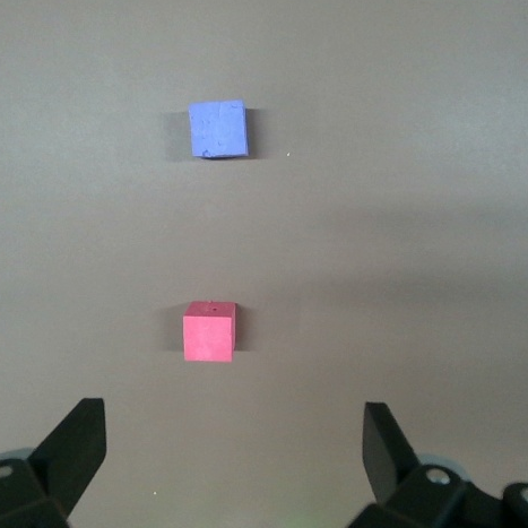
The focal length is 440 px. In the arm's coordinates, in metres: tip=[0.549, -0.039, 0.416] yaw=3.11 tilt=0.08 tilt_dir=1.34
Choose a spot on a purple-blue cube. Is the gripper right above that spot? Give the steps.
Purple-blue cube: pixel (217, 121)
Going straight down, the gripper lands at: (259, 256)
Offset right in the image ≈ -0.042 m
Offset up in the image ≈ 0.165 m
Image right, in the arm's axes = (cos(yaw), sin(yaw)) = (cos(3.11), sin(3.11)) = (-1.000, 0.032)
Image up, in the arm's axes = (-sin(yaw), cos(yaw)) = (-0.032, -1.000)
Move = offset right · image right + offset up · image up = -0.042 · (-1.000, 0.032) + 0.165 · (-0.032, -1.000) = (0.037, -0.166) m
Goal = tip + move = (0.549, -0.039) + (0.037, -0.166) = (0.586, -0.205) m
Length of the move = √(0.037² + (-0.166)²) = 0.170 m
Lined up (within 0.02 m)? 0.170 ≥ 0.02, so no
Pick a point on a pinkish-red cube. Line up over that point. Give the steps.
Pinkish-red cube: pixel (209, 321)
Going straight down, the gripper lands at: (259, 256)
Offset right in the image ≈ -0.062 m
Offset up in the image ≈ -0.071 m
Image right, in the arm's axes = (cos(yaw), sin(yaw)) = (cos(3.11), sin(3.11)) = (-1.000, 0.032)
Image up, in the arm's axes = (-sin(yaw), cos(yaw)) = (-0.032, -1.000)
Move = offset right · image right + offset up · image up = -0.062 · (-1.000, 0.032) + (-0.071) · (-0.032, -1.000) = (0.064, 0.069) m
Goal = tip + move = (0.549, -0.039) + (0.064, 0.069) = (0.613, 0.030) m
Length of the move = √(0.064² + 0.069²) = 0.094 m
Lined up to begin with (within 0.02 m)? 0.094 ≥ 0.02, so no
